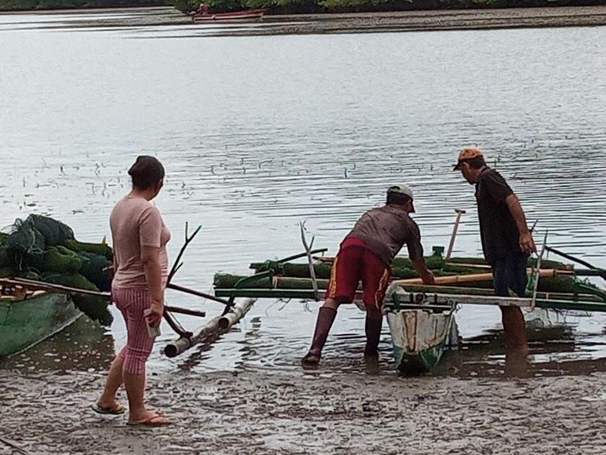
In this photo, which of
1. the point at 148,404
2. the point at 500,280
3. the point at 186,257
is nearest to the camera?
the point at 148,404

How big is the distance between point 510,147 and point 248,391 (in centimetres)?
2138

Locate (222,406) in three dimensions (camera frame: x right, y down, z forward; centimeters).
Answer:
(-53, 119, 1067)

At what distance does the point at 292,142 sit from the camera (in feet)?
113

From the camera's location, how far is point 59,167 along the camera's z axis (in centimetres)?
3051

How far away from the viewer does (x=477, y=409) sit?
1039cm

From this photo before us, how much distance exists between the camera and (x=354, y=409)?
10492 millimetres

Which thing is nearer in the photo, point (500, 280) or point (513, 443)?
point (513, 443)

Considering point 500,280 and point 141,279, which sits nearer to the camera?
point 141,279

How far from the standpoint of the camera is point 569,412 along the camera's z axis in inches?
402

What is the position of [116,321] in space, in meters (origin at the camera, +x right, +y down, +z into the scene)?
(-1.74, 0.87, 14.99)

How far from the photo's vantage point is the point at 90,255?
46.7 feet

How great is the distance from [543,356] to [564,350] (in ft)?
1.01

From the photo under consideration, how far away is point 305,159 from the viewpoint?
30.6 m

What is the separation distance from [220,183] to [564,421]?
17207 millimetres

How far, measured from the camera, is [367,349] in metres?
12.8

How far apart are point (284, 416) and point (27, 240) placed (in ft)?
13.5

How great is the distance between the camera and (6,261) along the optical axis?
13.7m

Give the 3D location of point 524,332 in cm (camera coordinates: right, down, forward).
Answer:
(179, 85, 1323)

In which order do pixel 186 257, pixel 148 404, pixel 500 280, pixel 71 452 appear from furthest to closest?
pixel 186 257 > pixel 500 280 > pixel 148 404 > pixel 71 452

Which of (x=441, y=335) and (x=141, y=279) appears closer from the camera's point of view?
(x=141, y=279)

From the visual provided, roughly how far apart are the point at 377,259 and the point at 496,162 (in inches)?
669

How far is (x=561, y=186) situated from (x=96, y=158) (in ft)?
35.8
